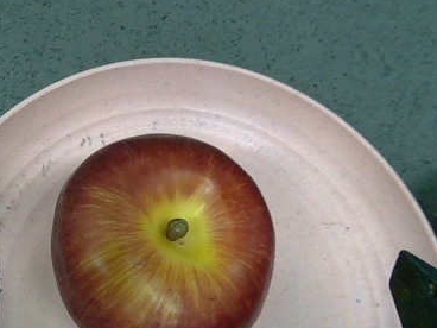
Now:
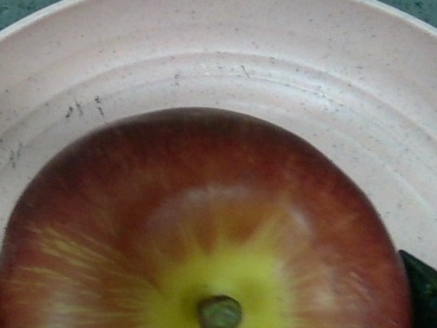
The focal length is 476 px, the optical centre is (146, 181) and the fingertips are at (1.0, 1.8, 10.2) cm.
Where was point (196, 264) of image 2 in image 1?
[165, 205]
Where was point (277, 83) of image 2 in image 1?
[220, 131]
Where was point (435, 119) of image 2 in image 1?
[319, 158]
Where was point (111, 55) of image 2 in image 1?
[112, 107]
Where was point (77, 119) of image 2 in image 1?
[87, 147]
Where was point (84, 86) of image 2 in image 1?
[93, 125]
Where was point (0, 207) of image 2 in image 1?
[33, 201]
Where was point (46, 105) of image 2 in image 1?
[68, 136]
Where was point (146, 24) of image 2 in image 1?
[136, 88]
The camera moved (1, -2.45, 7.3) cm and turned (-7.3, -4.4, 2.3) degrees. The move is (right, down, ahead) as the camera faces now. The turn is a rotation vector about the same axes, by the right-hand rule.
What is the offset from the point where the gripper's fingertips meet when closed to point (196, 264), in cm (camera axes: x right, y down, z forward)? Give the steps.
In image 1: (165, 205)
Lens distortion: small
Corrected for the turn = (165, 205) rotated by (7.3, 4.4, -2.3) degrees = (202, 143)
Disparity in y = 143 - 264 = -121 px
Pixels from centre = 143 - 181 = -38 px
Depth = (focal length · move down - pixels from centre · move ahead) / disparity = (476 · (-2.45) - (-38) · 7.3) / (-121) = (-1166.2 - (-277.4)) / (-121) = -888.8 / (-121) = 7.3 cm
Right of the camera = (x - centre x) · depth / focal length = (196 - 146) · 7.3 / 476 = 0.8 cm
Down from the camera = (y - centre y) · depth / focal length = (264 - 181) · 7.3 / 476 = 1.3 cm
Offset = (right, down, depth) - fingertips = (0.8, 1.3, 7.3) - (1.0, 1.8, 10.2) = (-0.2, -0.5, -2.9) cm
If I closed now, would that point be between the fingertips? no
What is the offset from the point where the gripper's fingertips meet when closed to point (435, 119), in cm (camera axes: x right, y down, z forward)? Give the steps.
In image 1: (319, 158)
Lens distortion: small
Corrected for the turn = (319, 158) rotated by (7.3, 4.4, -2.3) degrees = (362, 87)
Disparity in x = 362 - 435 = -73 px
Pixels from centre = 362 - 146 = 216 px
Depth = (focal length · move right - pixels from centre · move ahead) / disparity = (476 · 1 - 216 · 7.3) / (-73) = (476 - 1576.8) / (-73) = -1100.8 / (-73) = 15.1 cm
Right of the camera = (x - centre x) · depth / focal length = (435 - 146) · 15.1 / 476 = 9.2 cm
Down from the camera = (y - centre y) · depth / focal length = (119 - 181) · 15.1 / 476 = -2.0 cm
Offset = (right, down, depth) - fingertips = (9.2, -2.0, 15.1) - (1.0, 1.8, 10.2) = (8.2, -3.8, 4.9) cm
If I closed now, would that point be between the fingertips? no
